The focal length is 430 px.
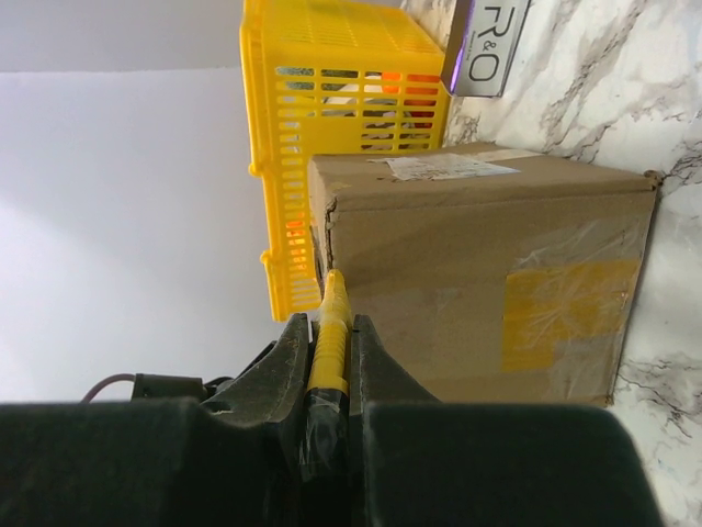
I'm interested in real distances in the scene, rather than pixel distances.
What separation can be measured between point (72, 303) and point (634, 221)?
1.023 m

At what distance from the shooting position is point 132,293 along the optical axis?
0.924 m

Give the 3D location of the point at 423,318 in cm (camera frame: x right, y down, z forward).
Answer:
(3.8, 2.9, 23.2)

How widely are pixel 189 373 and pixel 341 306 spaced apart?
2.951ft

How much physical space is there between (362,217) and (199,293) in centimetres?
81.2

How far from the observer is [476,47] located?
0.363m

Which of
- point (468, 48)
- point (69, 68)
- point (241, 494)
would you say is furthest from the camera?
point (69, 68)

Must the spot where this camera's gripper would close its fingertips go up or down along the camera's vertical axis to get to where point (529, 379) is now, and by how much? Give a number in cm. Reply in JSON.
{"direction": "down", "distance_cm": 4.9}

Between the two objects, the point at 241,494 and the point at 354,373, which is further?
the point at 354,373

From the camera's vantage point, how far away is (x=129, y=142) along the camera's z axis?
910 mm

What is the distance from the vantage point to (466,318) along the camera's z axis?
0.236 metres

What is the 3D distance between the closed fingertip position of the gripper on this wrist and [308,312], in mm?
576

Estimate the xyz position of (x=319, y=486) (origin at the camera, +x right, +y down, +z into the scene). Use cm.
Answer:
(-0.6, 4.2, 8.1)

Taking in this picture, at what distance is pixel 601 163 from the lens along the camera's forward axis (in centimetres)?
27.4

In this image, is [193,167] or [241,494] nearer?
[241,494]

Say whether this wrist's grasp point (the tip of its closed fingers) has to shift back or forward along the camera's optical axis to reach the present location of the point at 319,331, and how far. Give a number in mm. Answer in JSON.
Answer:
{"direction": "back", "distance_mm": 22}

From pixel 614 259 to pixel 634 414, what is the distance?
0.098 meters

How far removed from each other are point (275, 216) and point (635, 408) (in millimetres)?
442

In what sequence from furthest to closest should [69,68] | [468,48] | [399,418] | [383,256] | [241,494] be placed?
[69,68] > [468,48] > [383,256] > [241,494] > [399,418]

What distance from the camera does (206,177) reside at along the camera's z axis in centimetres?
93.1

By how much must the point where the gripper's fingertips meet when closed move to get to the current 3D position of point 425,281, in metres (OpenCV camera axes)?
(0.043, -0.011, 0.075)

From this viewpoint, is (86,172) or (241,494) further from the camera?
(86,172)

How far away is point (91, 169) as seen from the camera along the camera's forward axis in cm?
90.1

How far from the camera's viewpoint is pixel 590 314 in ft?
0.814

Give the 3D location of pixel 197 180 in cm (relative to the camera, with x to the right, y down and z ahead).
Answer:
(-33.7, -18.4, 92.9)

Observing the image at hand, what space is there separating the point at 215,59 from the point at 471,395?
0.889 metres

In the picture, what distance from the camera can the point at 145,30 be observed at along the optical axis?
81.2 cm
